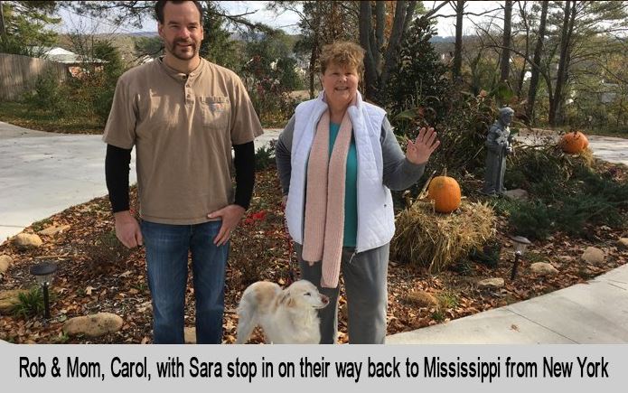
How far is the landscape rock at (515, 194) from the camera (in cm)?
564.5
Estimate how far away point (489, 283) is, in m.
3.471
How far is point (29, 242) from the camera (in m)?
4.012
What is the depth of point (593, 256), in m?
4.047
